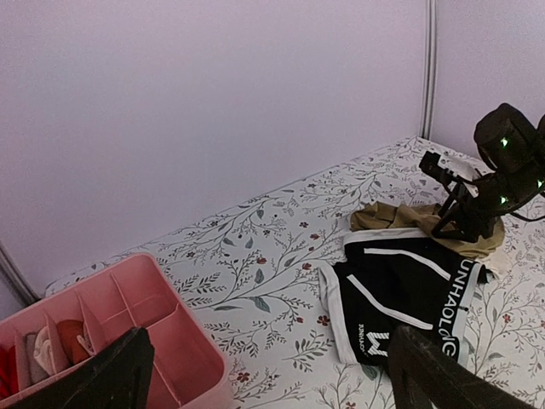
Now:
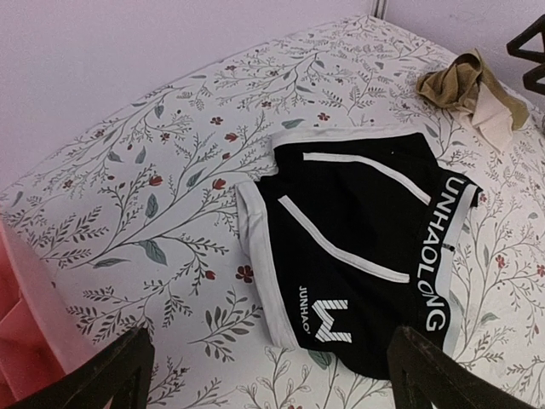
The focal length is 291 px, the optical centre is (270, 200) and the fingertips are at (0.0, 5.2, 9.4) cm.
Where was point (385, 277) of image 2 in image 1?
[416, 325]
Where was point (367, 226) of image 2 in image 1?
[405, 293]
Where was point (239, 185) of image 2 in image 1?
[321, 267]
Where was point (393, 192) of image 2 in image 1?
[424, 273]
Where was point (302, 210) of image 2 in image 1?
[362, 283]
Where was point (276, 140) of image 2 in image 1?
[345, 239]
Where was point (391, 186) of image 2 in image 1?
[423, 268]
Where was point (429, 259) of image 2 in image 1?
[448, 315]
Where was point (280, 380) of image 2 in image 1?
[342, 385]
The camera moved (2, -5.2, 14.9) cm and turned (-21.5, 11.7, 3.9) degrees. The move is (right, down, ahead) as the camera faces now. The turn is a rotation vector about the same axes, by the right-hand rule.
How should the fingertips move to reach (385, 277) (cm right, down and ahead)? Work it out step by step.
Match in image 1: (416, 325)
Lens distortion: too large to triangulate
Estimated depth ≈ 23.6 cm
Right of the camera ≈ 10.1 cm
Down from the camera ≈ 6.8 cm
Offset = (right, down, depth) - fingertips = (10.1, 6.8, 23.6) - (0.0, 5.2, 9.4) = (10.1, 1.6, 14.2) cm
Is that point where the fingertips would close? no
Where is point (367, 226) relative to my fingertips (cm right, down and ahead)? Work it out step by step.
Match in image 1: (405, 293)
Lens distortion: too large to triangulate
Estimated depth ≈ 26.5 cm
Right of the camera ≈ 9.2 cm
Down from the camera ≈ 2.5 cm
Offset = (right, down, depth) - fingertips = (9.2, 2.5, 26.5) - (0.0, 5.2, 9.4) = (9.2, -2.7, 17.1) cm
Is that point where the fingertips would close? no
